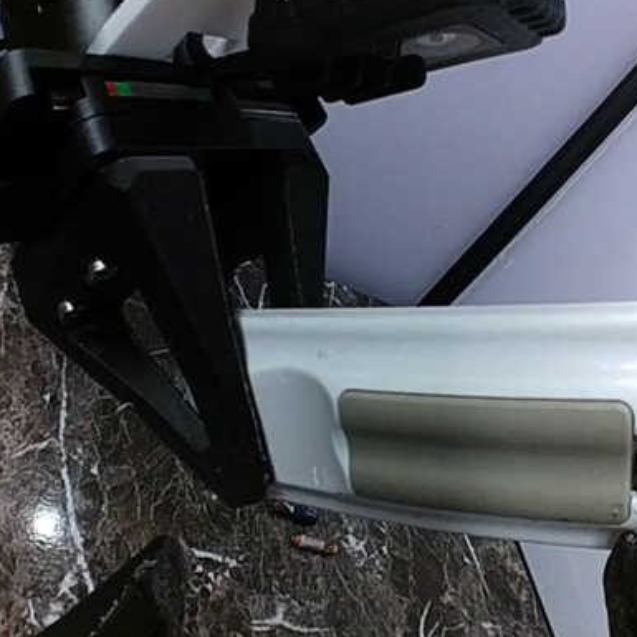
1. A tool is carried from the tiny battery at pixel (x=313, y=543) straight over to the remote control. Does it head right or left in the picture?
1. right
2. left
1.
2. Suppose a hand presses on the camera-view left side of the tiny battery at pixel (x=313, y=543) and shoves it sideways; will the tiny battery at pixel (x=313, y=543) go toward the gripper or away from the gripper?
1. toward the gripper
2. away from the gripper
1.
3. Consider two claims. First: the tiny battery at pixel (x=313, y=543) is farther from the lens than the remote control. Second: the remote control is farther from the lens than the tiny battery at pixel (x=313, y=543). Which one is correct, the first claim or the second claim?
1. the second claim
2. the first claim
2.
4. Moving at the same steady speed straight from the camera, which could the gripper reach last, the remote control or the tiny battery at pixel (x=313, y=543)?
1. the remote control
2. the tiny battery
2.
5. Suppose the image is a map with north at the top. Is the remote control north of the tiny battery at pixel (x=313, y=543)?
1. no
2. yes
2.
